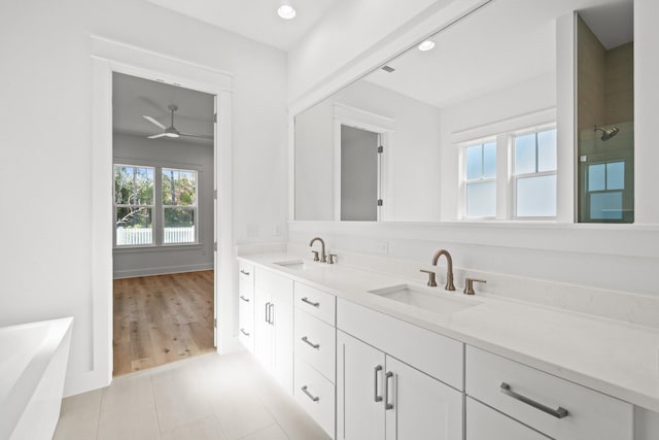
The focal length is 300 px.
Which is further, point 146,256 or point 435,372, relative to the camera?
point 146,256

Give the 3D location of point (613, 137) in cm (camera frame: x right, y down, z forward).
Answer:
(100, -29, 105)

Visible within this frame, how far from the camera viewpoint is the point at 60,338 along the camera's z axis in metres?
1.67

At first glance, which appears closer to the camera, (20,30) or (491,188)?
(491,188)

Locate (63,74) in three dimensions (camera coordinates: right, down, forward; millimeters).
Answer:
(-1810, -987, 2031)

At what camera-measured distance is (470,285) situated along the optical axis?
56.4 inches

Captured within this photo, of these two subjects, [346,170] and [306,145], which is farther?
[306,145]

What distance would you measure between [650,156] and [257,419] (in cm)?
223

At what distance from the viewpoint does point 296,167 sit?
294 centimetres

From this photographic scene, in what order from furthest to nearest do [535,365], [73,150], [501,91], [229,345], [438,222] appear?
[229,345]
[73,150]
[438,222]
[501,91]
[535,365]

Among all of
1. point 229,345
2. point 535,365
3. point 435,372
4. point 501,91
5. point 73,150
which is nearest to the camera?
point 535,365

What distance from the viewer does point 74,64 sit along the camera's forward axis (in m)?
2.07

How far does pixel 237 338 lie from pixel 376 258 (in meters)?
1.58

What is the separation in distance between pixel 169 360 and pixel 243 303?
78cm

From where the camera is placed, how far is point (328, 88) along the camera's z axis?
246 cm

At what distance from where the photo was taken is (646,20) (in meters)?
0.99

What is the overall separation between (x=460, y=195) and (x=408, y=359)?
2.74 feet

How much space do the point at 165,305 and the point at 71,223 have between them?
2441mm

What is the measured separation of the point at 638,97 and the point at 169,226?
7.07m

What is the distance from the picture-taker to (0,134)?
6.07 ft

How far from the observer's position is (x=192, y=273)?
6.49 meters

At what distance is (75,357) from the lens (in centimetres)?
207

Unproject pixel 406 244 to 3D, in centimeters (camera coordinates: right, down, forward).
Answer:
(48, 15, 186)
